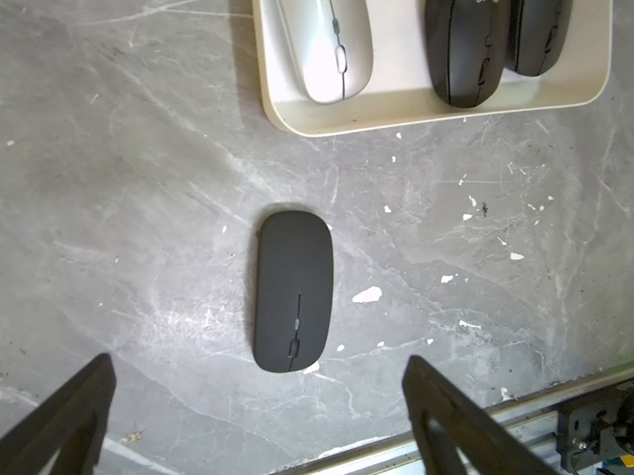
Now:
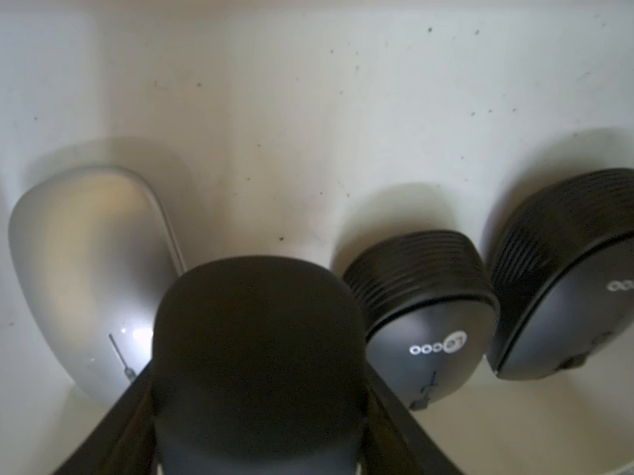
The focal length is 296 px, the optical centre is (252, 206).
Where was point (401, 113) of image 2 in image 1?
out of view
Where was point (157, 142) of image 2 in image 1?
out of view
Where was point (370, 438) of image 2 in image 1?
on the gripper
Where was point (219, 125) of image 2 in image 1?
out of view
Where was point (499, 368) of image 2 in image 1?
[516, 68]
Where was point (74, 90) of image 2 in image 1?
out of view
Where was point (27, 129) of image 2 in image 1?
out of view
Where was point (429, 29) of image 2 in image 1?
out of view
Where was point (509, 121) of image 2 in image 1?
out of view
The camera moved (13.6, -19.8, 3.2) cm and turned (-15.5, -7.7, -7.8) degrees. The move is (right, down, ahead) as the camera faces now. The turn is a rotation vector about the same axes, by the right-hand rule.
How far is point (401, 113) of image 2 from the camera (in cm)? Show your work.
In image 1: out of view, so can't triangulate
Estimated depth ≈ 10.6 cm
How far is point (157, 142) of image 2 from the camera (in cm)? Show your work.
In image 1: out of view, so can't triangulate
Estimated depth ≈ 10.5 cm
